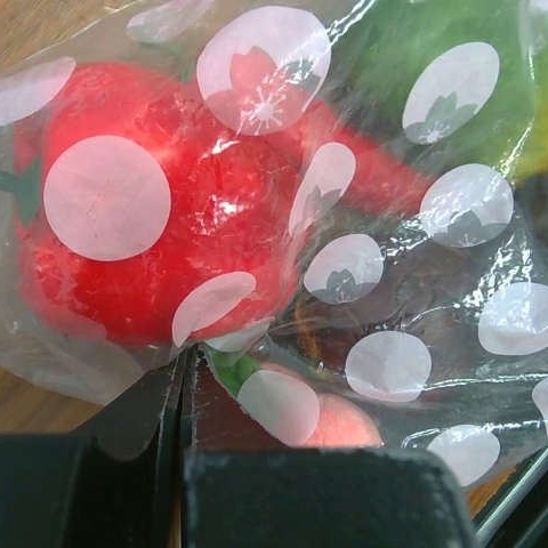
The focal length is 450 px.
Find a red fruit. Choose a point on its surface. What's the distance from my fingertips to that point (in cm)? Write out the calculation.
Where the fingertips would meet: pixel (188, 351), depth ≈ 14.8 cm
Red fruit: pixel (232, 183), depth ≈ 10.6 cm
Ahead = object depth - fingertip depth = 10.6 - 14.8 = -4.2 cm
Right of the fingertips ≈ 1.3 cm
Down from the fingertips ≈ -4.7 cm
Distance = sqrt(ahead^2 + right^2 + down^2) = sqrt((-4.2)^2 + 1.3^2 + (-4.7)^2) = 6.4 cm
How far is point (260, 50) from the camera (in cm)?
10.7
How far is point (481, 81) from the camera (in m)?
0.12
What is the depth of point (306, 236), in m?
0.12
